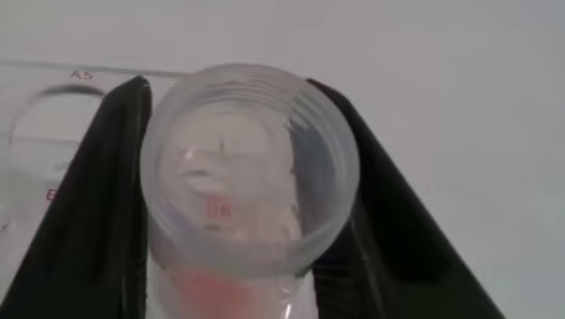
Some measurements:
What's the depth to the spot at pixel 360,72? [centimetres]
25.1 centimeters
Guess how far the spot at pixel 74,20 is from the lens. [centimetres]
23.2 centimeters
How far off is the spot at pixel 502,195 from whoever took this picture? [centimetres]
23.2 centimeters
